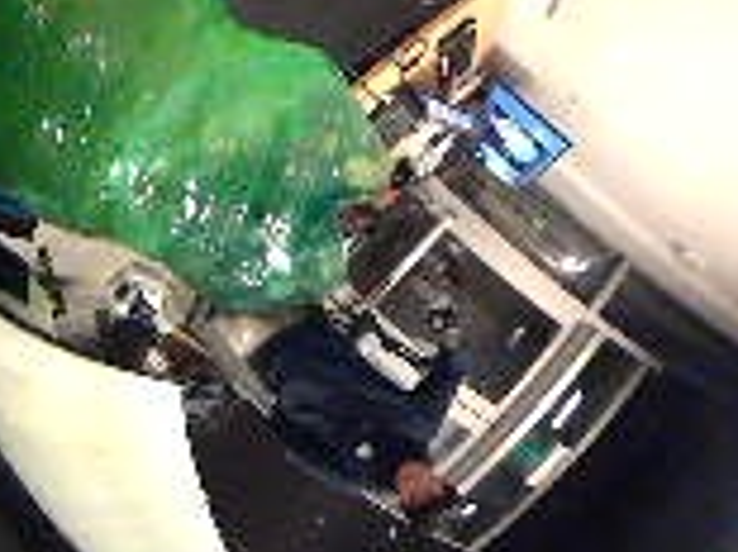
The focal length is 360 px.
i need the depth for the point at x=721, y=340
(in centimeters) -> 212.6 cm.
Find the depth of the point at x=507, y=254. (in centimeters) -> 211.5 cm.
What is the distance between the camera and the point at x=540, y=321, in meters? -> 2.551 m.
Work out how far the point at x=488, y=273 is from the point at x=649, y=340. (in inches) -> 53.1 in.
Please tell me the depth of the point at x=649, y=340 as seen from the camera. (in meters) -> 2.369 m.
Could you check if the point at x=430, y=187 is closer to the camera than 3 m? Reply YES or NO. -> YES.
